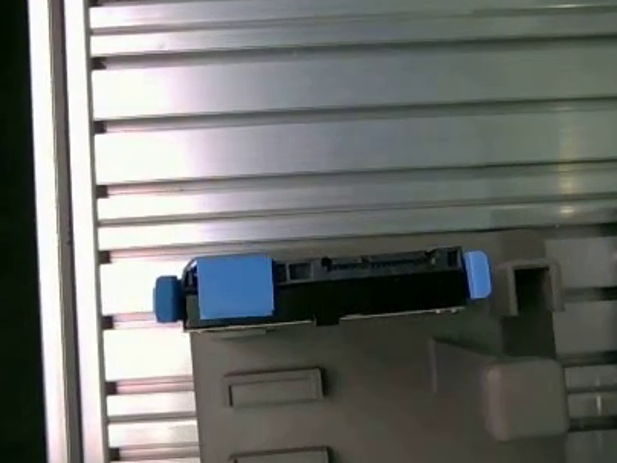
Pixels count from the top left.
- Need the farther of the disk at 345,291 and the stand at 361,424 from the camera. Tell me briefly.
- The stand.
- Tell me the distance from the viewpoint to the point at 19,155. I need it in millimeters. Roughly is fine. Tell me briefly.
- 1200 millimetres.
- What is the depth value of the point at 419,359, in millimeters? Roughly is fine. Tell me briefly.
- I'd estimate 356 millimetres.
- How far is the point at 327,164 from me, looking through this camera, in millimeters? Roughly is fine. Tell me briefly.
- 375 millimetres.
- The point at 446,257 and the point at 158,433: which is further from the camera? Tell me briefly.
- The point at 158,433 sits farther back.
- From where this photo was taken, how far away is the point at 535,457, in millimeters? Roughly is fine. Tell me briefly.
- Close to 351 millimetres.
- I want to know how far the point at 326,254 is from the camera. I need it in millimeters. Roughly is fine. Tell me briefly.
- It's 366 millimetres away.
- What's the as-the-crow-flies distance from the stand at 361,424 to the disk at 345,291, in millimeters? Roughly is fine. Tell me briefly.
- Roughly 169 millimetres.
